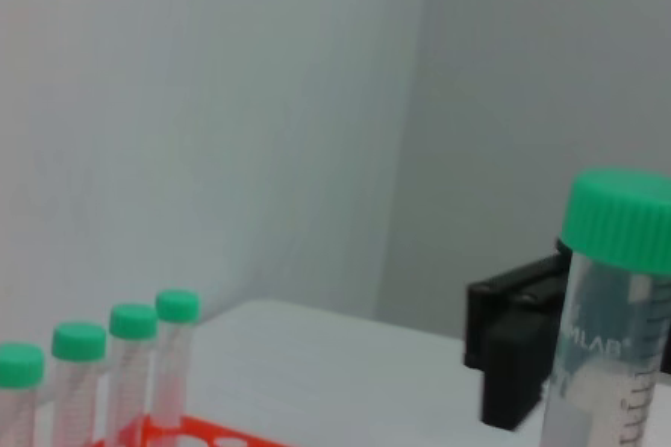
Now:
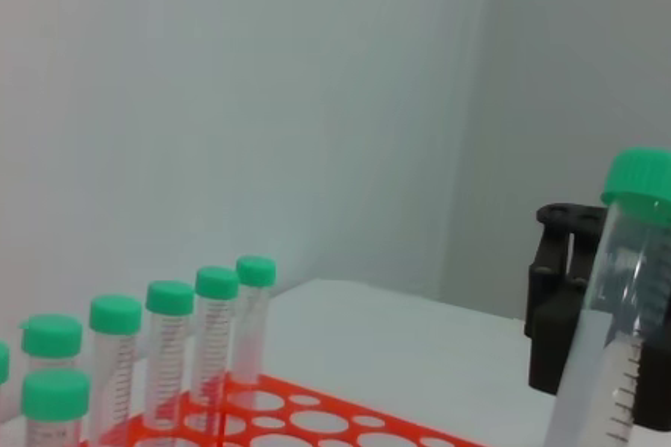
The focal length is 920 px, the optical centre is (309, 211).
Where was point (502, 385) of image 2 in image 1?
[441, 411]
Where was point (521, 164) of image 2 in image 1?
[457, 175]
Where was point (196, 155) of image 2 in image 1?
[116, 176]
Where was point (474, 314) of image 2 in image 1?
[412, 333]
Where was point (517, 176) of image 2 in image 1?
[453, 187]
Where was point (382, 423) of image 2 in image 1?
out of view
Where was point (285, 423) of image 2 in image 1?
out of view
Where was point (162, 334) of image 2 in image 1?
[71, 376]
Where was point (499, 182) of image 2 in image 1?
[435, 193]
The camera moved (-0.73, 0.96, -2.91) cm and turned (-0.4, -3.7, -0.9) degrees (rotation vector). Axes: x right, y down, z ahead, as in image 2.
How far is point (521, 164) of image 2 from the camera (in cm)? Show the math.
Match in image 1: (457, 175)
Lens distortion: small
Without the rotation = (457, 175) rotated by (0.4, 3.7, 0.9) degrees = (519, 171)
Disparity in y = 171 - 164 = 7 px, too small to triangulate
Depth by eye: about 116.1 cm
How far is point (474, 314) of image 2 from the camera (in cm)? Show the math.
Match in image 1: (412, 333)
Lens distortion: small
Without the rotation = (412, 333) rotated by (0.4, 3.7, 0.9) degrees = (471, 330)
Disparity in y = 330 - 314 = 16 px
Pixels from centre = 330 - 211 = 119 px
Depth = (focal length * move down - pixels from centre * move ahead) / disparity = (920 * 0.96 - 119 * (-2.91)) / 16 = (883.2 - (-346.29)) / 16 = 1229.49 / 16 = 76.8 cm
